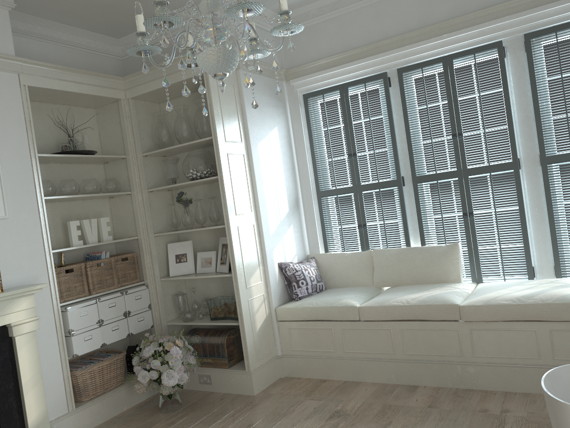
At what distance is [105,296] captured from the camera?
13.3 feet

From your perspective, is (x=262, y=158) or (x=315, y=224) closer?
(x=262, y=158)

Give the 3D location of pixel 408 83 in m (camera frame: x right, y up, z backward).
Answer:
(1.08, 1.14, -4.31)

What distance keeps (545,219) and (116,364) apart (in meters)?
3.65

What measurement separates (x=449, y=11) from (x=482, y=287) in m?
2.29

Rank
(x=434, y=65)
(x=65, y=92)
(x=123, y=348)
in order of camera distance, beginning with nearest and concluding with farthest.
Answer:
(x=65, y=92) → (x=434, y=65) → (x=123, y=348)

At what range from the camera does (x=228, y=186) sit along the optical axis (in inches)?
158

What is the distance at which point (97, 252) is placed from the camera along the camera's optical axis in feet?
13.8

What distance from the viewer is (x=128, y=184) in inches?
176

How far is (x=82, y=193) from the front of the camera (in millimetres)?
4176

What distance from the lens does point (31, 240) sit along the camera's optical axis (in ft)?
11.6

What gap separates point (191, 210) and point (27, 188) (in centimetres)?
138

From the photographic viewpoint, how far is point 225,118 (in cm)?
408

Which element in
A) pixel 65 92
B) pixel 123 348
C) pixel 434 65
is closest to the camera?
pixel 65 92

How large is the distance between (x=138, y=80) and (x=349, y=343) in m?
2.89

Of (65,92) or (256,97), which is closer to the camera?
(65,92)

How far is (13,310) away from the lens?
321 cm

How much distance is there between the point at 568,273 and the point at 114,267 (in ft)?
12.0

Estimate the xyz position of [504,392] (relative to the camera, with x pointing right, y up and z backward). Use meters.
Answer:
(1.51, -1.23, -3.40)

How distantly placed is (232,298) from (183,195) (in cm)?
110

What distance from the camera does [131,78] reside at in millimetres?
4369

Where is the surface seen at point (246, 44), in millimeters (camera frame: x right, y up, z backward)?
(-341, 1516, -4415)
